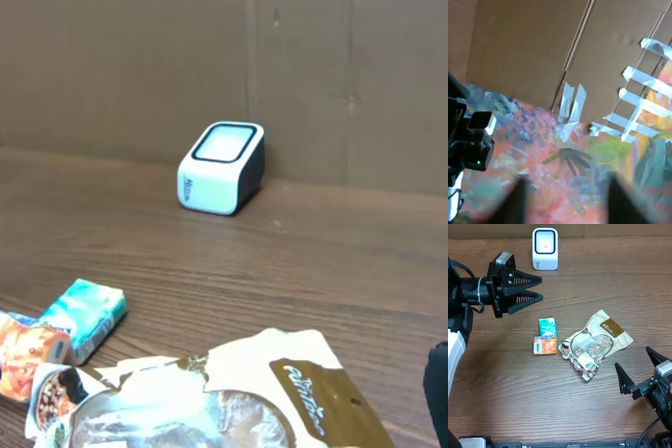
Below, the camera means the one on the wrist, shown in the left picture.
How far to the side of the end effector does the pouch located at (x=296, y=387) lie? Right: 51 mm
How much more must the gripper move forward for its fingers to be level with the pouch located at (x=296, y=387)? 138 mm
